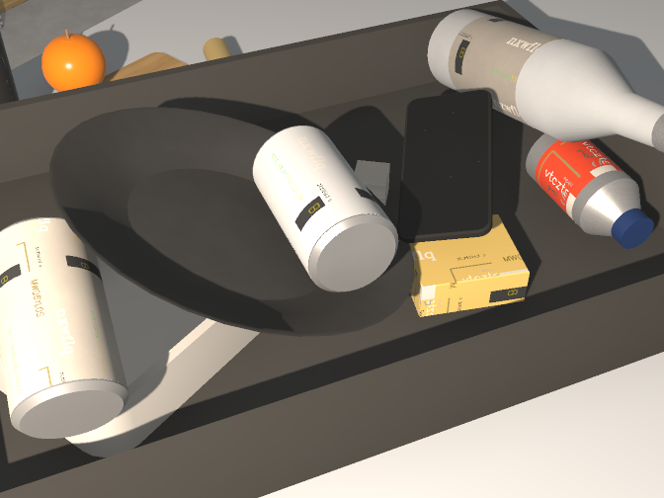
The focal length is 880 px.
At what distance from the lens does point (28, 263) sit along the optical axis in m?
0.517

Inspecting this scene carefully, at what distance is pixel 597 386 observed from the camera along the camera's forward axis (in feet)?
2.020

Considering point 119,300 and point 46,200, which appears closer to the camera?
point 119,300

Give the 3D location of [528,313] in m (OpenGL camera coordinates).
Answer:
(0.148, -0.049, -0.664)

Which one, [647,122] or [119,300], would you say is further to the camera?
[119,300]

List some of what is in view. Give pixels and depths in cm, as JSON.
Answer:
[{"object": "can", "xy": [53, 330], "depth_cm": 49.4}, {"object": "box", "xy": [467, 273], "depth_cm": 65.1}, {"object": "phone", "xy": [447, 168], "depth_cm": 68.6}]

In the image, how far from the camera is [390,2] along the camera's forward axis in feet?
3.445

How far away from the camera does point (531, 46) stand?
716 mm

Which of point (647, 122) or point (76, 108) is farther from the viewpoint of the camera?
point (76, 108)

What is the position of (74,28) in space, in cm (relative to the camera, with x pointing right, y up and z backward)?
(-76.0, 65.2, -259.9)

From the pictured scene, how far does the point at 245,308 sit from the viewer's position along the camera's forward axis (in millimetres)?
555

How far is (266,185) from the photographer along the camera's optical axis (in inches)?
25.04

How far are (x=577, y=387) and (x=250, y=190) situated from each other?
0.928ft

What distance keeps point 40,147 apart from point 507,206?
0.413 m

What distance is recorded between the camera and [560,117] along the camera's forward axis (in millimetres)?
680

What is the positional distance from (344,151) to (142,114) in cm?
21.1

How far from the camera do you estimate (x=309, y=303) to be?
1.929 feet

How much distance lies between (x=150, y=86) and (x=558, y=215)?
0.375m
